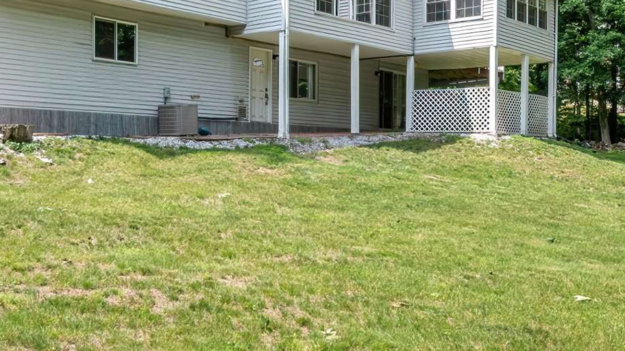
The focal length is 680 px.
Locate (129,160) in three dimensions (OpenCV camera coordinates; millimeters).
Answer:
(-3037, -231, 11118)

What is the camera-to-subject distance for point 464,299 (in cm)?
573

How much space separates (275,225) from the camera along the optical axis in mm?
7883

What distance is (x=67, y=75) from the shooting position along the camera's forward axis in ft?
45.6

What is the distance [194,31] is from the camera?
16.8 meters

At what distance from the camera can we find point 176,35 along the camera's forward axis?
1632 cm

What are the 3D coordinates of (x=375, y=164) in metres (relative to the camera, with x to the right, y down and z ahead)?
(1.20, -0.25, 14.11)

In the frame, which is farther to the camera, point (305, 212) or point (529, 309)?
point (305, 212)

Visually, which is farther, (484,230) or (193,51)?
(193,51)

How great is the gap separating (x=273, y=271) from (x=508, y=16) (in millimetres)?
17497

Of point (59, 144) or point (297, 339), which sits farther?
point (59, 144)

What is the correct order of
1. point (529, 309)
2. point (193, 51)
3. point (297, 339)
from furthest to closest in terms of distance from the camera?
point (193, 51) > point (529, 309) > point (297, 339)

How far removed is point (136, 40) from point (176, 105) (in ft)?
5.91

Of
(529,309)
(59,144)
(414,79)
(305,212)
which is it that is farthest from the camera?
(414,79)

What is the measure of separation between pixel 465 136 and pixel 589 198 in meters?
5.96

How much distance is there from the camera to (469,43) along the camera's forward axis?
67.8ft

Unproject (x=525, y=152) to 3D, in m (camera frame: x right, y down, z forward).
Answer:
(5.08, -0.62, 18.00)

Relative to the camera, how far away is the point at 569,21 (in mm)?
29423

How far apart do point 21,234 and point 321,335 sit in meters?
3.32

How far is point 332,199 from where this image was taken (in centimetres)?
991

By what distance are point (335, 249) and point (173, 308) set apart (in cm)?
249

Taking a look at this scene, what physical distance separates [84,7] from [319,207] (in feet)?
26.5

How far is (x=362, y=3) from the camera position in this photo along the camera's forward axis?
19865 millimetres
